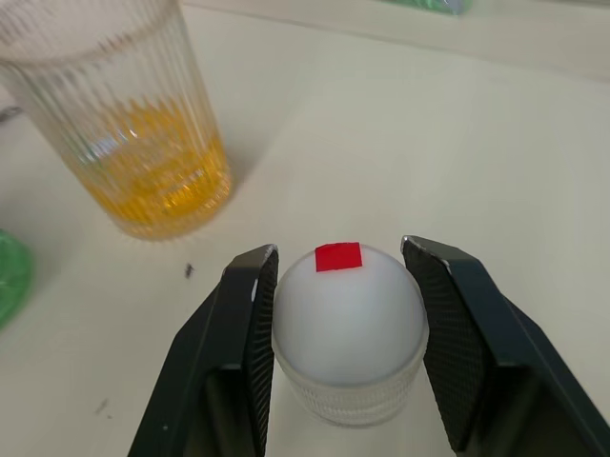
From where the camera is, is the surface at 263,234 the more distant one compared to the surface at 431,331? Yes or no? yes
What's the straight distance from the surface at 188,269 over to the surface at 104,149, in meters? 0.063 m
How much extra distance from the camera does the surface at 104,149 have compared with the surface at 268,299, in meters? 0.057 m
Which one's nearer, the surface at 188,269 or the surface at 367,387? the surface at 367,387
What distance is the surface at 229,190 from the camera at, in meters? 0.198 m
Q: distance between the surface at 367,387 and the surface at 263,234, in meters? 0.117 m
